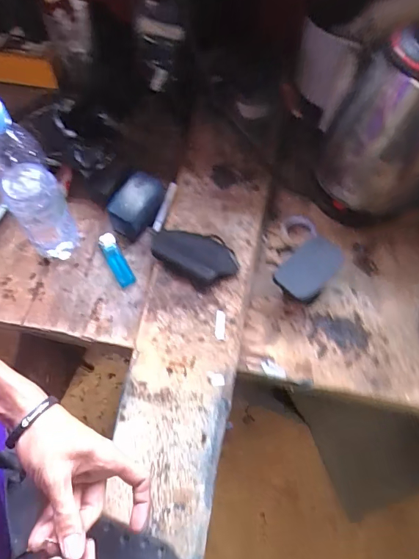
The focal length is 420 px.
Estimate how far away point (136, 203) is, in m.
0.57
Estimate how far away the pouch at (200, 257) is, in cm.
55.2
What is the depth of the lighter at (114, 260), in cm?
58.3
